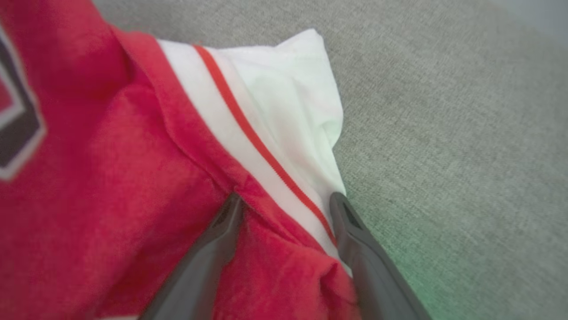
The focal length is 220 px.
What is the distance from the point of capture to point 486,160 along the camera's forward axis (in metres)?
0.087

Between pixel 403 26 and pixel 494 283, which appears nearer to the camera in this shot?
pixel 494 283

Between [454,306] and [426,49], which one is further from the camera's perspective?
[426,49]

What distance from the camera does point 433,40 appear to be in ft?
0.327

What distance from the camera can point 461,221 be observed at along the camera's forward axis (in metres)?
0.085

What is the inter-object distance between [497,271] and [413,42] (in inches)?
4.12

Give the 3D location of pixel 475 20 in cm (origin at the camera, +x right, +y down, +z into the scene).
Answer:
(8.8, -7.2, 9.5)

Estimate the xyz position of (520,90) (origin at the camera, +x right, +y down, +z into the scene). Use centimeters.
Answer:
(9.8, -3.6, 8.6)

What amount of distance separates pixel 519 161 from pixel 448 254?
0.046 meters

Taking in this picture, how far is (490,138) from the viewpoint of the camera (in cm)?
8.7

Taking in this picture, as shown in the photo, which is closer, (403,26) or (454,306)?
(454,306)

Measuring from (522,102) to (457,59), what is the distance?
3.1 cm

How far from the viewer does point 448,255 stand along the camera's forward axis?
82 mm

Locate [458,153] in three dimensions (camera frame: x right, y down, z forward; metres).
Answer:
(0.074, -0.010, 0.091)

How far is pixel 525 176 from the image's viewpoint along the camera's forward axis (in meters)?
0.080

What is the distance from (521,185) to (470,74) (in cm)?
5.0

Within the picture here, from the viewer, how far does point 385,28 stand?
10.8 centimetres

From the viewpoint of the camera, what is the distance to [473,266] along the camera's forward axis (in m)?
0.079

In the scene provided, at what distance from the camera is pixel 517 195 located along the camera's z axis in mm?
80

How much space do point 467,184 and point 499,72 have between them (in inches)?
1.97

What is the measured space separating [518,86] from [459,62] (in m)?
0.025
